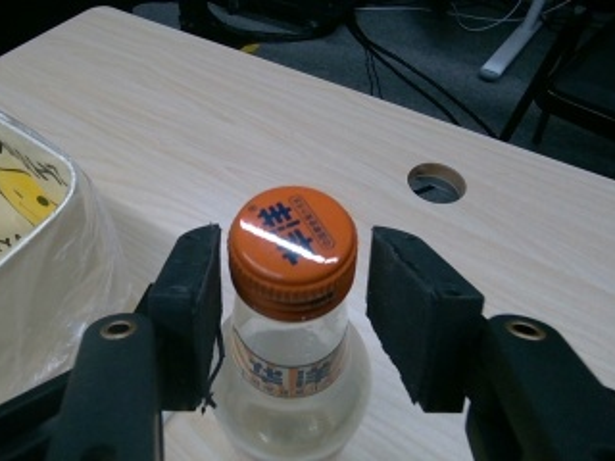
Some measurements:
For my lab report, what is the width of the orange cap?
Roughly 2.7 cm
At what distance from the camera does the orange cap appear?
Roughly 9.3 cm
